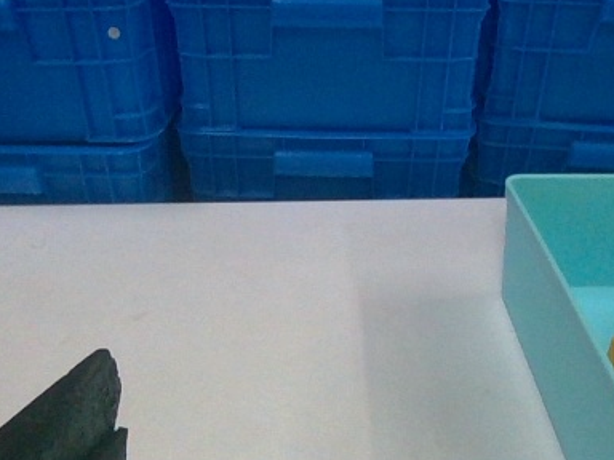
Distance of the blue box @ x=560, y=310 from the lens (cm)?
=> roughly 36.1 centimetres
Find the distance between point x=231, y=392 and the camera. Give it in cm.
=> roughly 43.0 centimetres
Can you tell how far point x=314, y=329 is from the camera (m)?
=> roughly 0.482 metres
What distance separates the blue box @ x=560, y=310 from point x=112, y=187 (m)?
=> roughly 0.450 metres
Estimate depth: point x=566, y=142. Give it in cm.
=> roughly 68.9 centimetres
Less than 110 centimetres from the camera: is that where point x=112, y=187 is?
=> yep
